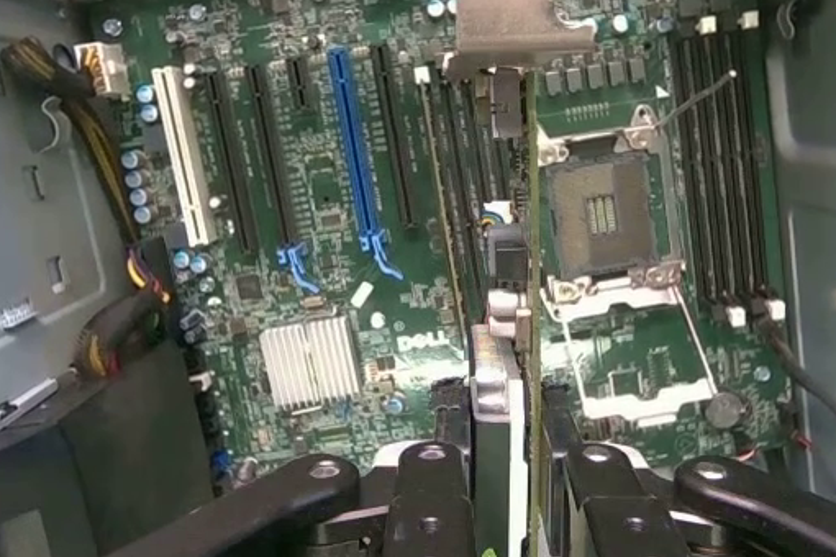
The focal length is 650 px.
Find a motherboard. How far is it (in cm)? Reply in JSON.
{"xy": [335, 195], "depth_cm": 32.1}
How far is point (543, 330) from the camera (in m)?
0.332
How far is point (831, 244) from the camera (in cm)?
29.1
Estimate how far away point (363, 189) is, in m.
0.314
